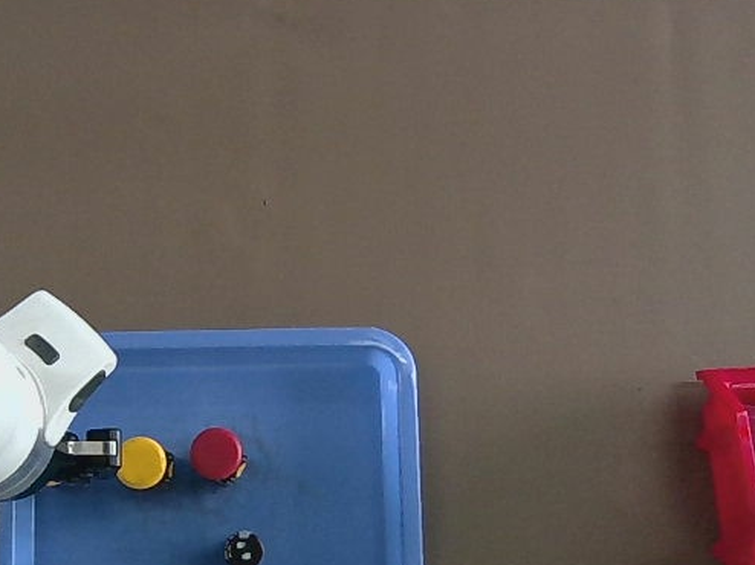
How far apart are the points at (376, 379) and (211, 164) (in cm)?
23.0
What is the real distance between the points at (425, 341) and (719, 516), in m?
0.272
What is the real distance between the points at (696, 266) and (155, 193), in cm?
45.7
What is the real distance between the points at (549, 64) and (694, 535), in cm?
41.0
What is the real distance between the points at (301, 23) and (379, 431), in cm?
35.5
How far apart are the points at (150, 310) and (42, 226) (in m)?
0.117
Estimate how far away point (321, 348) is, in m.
0.846
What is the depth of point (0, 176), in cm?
88.2
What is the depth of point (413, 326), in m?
0.866
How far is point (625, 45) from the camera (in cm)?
89.1
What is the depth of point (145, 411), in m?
0.855
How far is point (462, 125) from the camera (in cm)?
88.5
